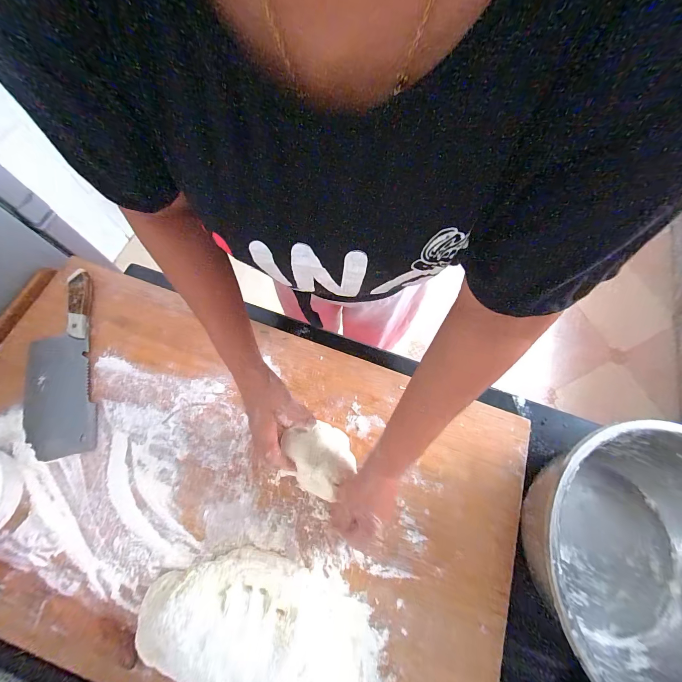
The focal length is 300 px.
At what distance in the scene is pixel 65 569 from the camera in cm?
41.5

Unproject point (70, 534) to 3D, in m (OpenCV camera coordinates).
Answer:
(-0.380, 0.272, 0.426)

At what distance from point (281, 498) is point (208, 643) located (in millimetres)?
163

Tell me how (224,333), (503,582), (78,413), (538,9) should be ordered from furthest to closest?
(78,413)
(503,582)
(224,333)
(538,9)

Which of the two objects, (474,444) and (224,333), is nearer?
(224,333)

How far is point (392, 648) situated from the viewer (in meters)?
0.40

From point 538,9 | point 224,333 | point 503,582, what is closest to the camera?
point 538,9

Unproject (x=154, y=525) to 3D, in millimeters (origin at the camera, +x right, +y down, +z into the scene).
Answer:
(-267, 264, 433)

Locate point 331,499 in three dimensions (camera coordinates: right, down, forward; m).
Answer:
(-0.013, 0.208, 0.398)

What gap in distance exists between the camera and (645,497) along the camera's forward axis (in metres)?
0.49

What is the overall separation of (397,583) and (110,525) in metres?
0.41

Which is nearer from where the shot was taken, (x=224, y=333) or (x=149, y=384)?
(x=224, y=333)

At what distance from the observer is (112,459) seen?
1.506 feet

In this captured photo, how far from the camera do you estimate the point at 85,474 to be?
452 millimetres

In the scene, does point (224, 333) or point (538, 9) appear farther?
point (224, 333)

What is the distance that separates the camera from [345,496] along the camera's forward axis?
1.225 ft

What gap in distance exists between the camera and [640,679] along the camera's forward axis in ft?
1.27

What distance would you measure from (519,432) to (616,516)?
7.78 inches

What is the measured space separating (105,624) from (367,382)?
0.47m

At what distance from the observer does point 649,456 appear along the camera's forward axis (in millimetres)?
471

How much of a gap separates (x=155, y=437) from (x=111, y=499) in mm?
99

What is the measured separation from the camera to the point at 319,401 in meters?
0.50
